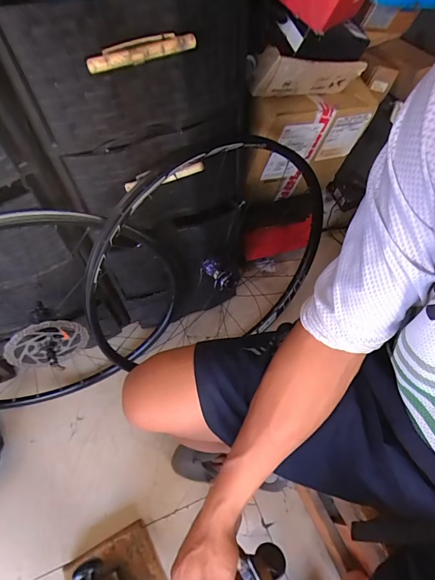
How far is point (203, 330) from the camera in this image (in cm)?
106.7

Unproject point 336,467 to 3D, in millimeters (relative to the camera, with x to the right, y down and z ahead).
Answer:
(147, 218, 458)

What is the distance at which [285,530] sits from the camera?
2.763 feet

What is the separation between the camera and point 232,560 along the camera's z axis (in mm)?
401

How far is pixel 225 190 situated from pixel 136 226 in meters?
0.20

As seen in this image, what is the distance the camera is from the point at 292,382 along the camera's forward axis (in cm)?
39.6

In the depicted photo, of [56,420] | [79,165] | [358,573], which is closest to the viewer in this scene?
[79,165]

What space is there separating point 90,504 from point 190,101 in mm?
895

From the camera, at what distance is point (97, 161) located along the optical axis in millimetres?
588

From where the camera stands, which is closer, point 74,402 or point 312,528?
point 312,528

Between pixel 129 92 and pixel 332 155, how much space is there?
54.1 cm

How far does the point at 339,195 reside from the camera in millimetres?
1023

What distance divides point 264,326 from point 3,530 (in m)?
0.79

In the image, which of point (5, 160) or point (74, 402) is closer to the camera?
point (5, 160)

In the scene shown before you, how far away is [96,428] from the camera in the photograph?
95.8 cm

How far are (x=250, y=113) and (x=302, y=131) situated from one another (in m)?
0.13

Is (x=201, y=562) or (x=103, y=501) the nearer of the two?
(x=201, y=562)

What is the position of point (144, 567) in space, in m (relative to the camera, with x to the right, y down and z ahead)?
(-0.153, 0.583, 0.783)

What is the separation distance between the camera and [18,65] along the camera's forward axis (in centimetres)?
46.4

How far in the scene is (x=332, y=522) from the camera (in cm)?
73.8

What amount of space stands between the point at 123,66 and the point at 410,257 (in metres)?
0.42

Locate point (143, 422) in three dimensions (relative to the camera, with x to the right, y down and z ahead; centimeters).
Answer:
(-9.7, 17.2, 48.4)

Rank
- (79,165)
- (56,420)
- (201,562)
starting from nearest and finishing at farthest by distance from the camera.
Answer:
1. (201,562)
2. (79,165)
3. (56,420)
